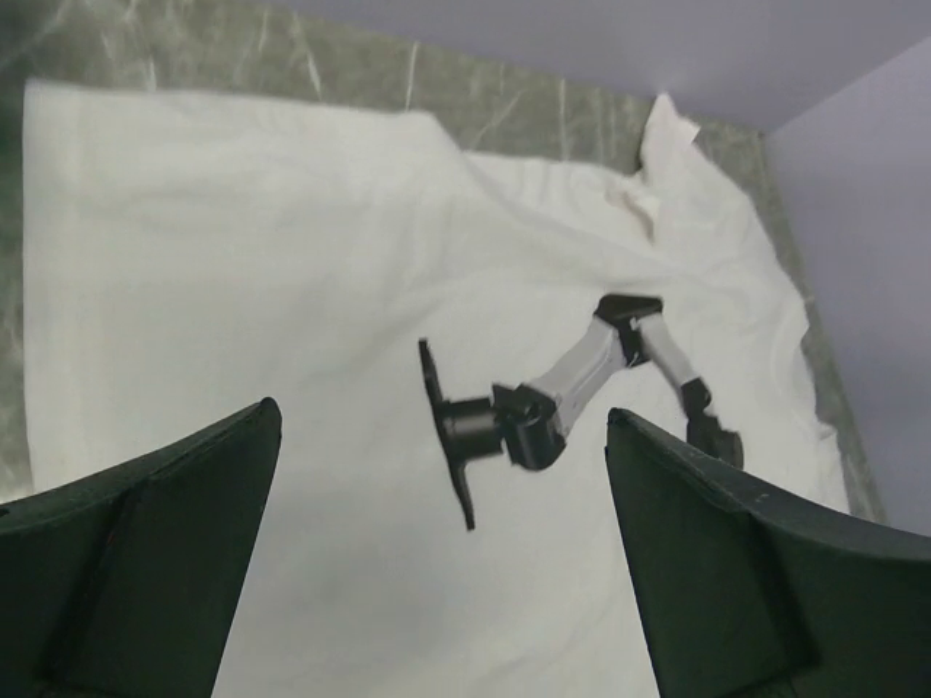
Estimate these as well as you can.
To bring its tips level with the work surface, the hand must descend 17.6 cm.
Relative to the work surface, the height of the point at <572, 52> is 2.6 cm.
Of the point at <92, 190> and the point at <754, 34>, the point at <754, 34> is higher.
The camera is 30.5 cm above the work surface.
